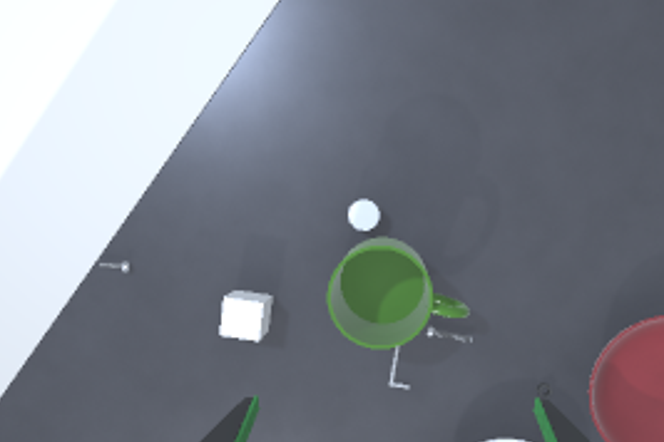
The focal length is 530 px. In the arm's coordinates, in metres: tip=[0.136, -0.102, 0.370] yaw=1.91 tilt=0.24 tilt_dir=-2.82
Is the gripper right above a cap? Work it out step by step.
Cap: pixel (364, 214)
Spot straight below the gripper: (396, 268)
Error right in the picture ≈ -0.029 m
Error up in the picture ≈ 0.051 m
Picture right, in the arm's axes = (cos(yaw), sin(yaw)) = (cos(1.91), sin(1.91)) = (-0.333, 0.943)
Picture up, in the arm's axes = (-sin(yaw), cos(yaw)) = (-0.943, -0.333)
Move = error right × picture right + error up × picture up = -0.029 × (-0.333, 0.943) + 0.051 × (-0.943, -0.333) = (-0.038, -0.044) m
Goal = tip + move = (0.136, -0.102) + (-0.038, -0.044) = (0.098, -0.146) m
Distance to move = √((-0.038)² + (-0.044)²) = 0.058 m
Lined up (within 0.02 m)? 0.058 ≥ 0.02, so no
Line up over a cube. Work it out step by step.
Cube: pixel (244, 316)
Spot straight below the gripper: (396, 268)
Error right in the picture ≈ -0.137 m
Error up in the picture ≈ -0.040 m
Picture right, in the arm's axes = (cos(yaw), sin(yaw)) = (cos(1.91), sin(1.91)) = (-0.333, 0.943)
Picture up, in the arm's axes = (-sin(yaw), cos(yaw)) = (-0.943, -0.333)
Move = error right × picture right + error up × picture up = -0.137 × (-0.333, 0.943) + (-0.040) × (-0.943, -0.333) = (0.083, -0.116) m
Goal = tip + move = (0.136, -0.102) + (0.083, -0.116) = (0.219, -0.218) m
Distance to move = √(0.083² + (-0.116)²) = 0.143 m
Already lined up (within 0.02 m)? 0.143 ≥ 0.02, so no
